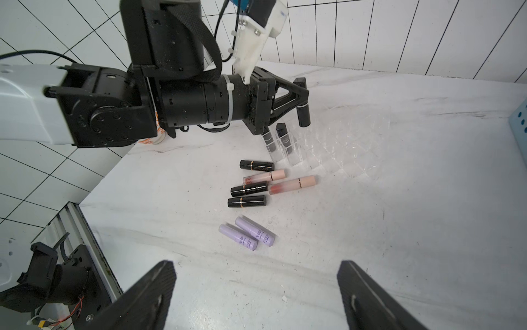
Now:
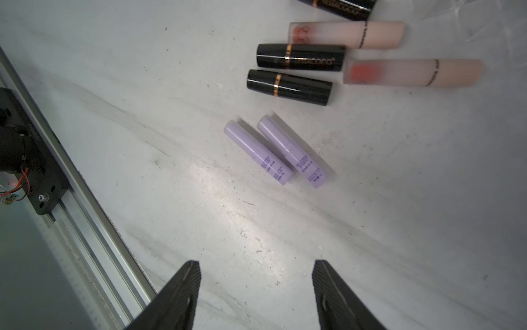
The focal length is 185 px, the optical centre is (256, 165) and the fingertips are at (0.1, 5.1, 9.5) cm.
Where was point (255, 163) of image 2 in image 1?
[237, 243]
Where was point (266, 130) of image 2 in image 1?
[239, 223]
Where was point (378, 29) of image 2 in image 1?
[275, 172]
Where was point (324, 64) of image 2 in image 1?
[259, 189]
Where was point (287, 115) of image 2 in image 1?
[249, 214]
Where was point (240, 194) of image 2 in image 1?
[231, 267]
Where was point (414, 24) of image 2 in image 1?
[290, 168]
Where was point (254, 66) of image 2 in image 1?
[230, 197]
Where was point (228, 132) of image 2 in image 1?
[220, 230]
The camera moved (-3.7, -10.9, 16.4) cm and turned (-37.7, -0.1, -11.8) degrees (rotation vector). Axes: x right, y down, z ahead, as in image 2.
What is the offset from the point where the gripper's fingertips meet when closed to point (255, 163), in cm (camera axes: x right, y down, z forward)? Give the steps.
Match in image 1: (237, 243)
Lens distortion: small, but non-square pixels can throw off triangulation
Depth by eye: about 19.8 cm
Right of the camera = (x - centre x) * depth / focal length = (255 - 256) * 19.8 / 185 = -0.1 cm
Down from the camera = (y - centre y) * depth / focal length = (163 - 165) * 19.8 / 185 = -0.2 cm
From the fingertips = (right, down, depth) - fingertips = (-0.1, -0.2, 19.8) - (0.1, 5.1, 9.5) = (-0.2, -5.3, 10.3) cm
Between the fingers? no
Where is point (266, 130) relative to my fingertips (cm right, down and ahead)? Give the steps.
Match in image 1: (239, 223)
Lens distortion: small, but non-square pixels can throw off triangulation
Depth by eye: about 17.9 cm
Right of the camera: about 0.9 cm
Down from the camera: about -3.1 cm
From the fingertips = (right, down, depth) - fingertips = (0.9, -3.1, 17.9) - (0.1, 5.1, 9.5) = (0.8, -8.2, 8.4) cm
Between the fingers? no
